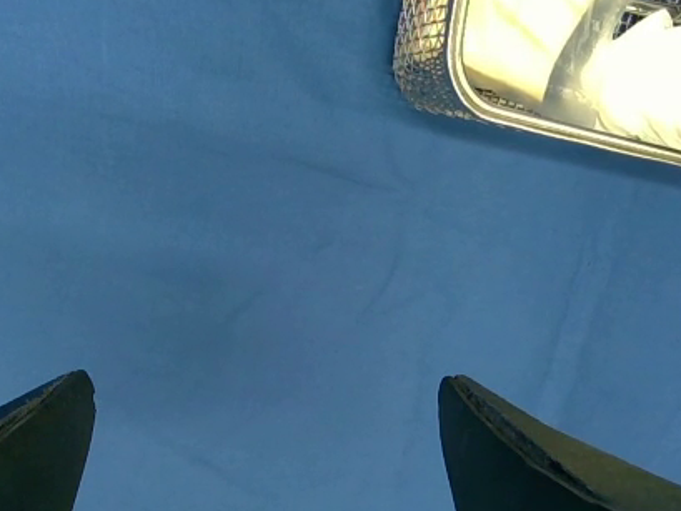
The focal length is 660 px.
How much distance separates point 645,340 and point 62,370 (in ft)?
1.068

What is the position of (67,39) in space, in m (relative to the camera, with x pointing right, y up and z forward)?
(-0.112, 0.088, 0.266)

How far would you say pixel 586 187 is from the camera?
0.362 metres

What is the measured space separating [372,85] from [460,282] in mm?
110

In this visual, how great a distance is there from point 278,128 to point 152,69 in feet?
0.198

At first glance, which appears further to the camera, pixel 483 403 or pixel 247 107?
pixel 247 107

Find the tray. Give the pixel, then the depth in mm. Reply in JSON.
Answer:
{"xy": [427, 22], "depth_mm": 271}

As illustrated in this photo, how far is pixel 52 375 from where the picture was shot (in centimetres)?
28.8

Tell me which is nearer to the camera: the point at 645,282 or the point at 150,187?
the point at 150,187

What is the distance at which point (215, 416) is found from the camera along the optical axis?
12.53 inches

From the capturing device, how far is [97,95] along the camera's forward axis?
274 mm

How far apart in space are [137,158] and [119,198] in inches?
0.76

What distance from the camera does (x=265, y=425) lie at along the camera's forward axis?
0.328 meters

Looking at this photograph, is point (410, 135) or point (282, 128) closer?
point (282, 128)

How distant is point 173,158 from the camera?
0.289 m

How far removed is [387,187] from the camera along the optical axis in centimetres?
32.5

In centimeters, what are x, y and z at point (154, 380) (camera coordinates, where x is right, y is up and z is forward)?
(-8.9, -6.0, 30.5)

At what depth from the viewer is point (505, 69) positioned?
300mm
